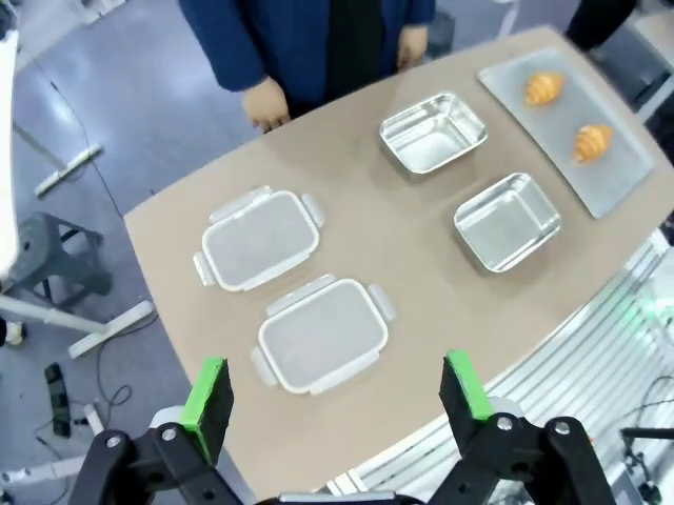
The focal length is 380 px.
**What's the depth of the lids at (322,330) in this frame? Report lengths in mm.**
Close to 598 millimeters.

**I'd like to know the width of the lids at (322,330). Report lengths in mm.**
Around 160 millimeters across.

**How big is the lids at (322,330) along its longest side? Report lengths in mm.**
Around 236 millimeters, longest side.

